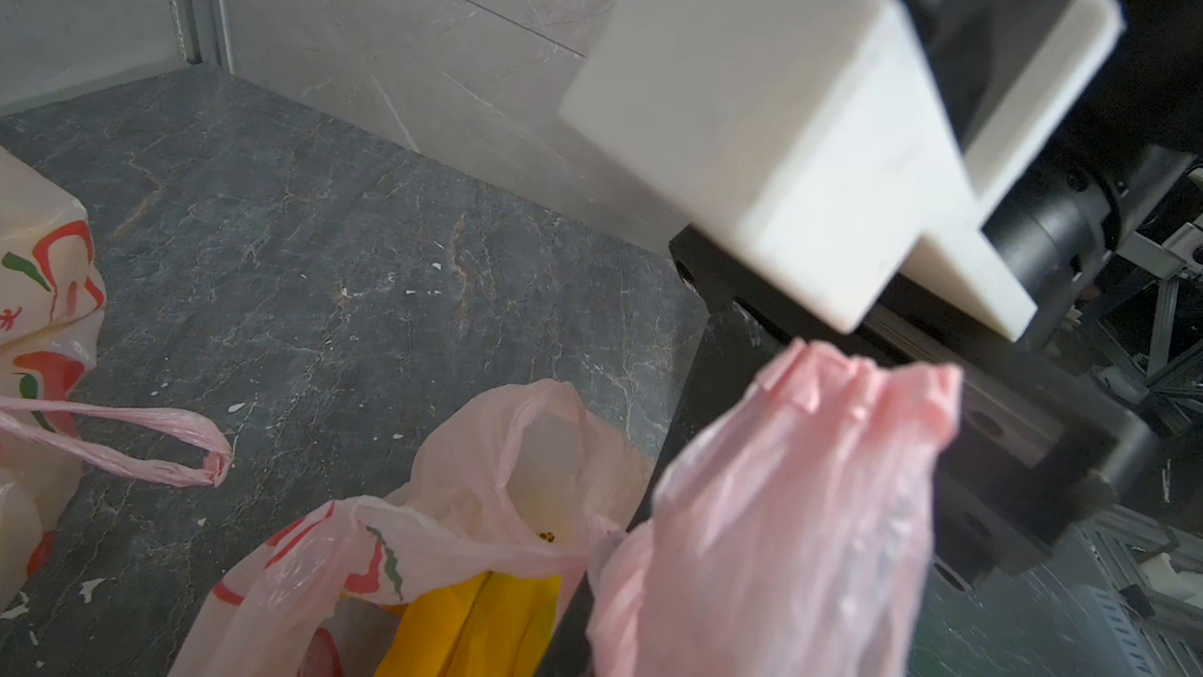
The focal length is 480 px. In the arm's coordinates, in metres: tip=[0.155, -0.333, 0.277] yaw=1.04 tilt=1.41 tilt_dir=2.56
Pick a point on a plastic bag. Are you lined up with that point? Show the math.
Plastic bag: at (759, 595)
Where the gripper would land if it went straight down: (665, 574)
Error right in the image ≈ 0.000 m
Error up in the image ≈ -0.018 m
Image right, in the arm's axes = (cos(yaw), sin(yaw)) = (cos(1.04), sin(1.04)) = (0.506, 0.862)
Image up, in the arm's axes = (-sin(yaw), cos(yaw)) = (-0.862, 0.506)
Move = error right × image right + error up × image up = 0.000 × (0.506, 0.862) + (-0.018) × (-0.862, 0.506) = (0.016, -0.009) m
Goal = tip + move = (0.155, -0.333) + (0.016, -0.009) = (0.171, -0.342) m
Distance to move = √(0.016² + (-0.009)²) = 0.018 m
Lined up (within 0.02 m)? 0.018 < 0.02, so yes
